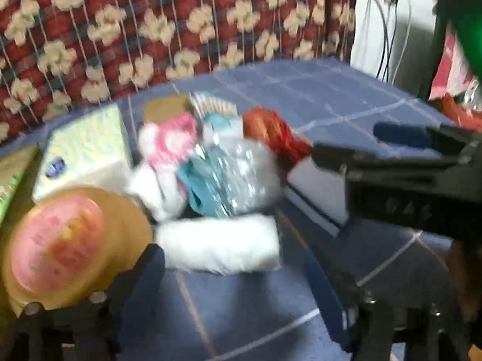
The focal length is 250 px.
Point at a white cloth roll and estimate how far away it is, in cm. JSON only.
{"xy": [243, 244], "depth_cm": 14.4}
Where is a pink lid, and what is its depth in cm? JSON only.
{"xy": [54, 246], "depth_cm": 11.9}
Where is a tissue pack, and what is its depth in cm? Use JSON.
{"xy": [87, 152], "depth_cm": 18.8}
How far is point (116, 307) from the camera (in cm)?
6.7
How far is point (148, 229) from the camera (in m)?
0.14
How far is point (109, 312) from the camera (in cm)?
6.6
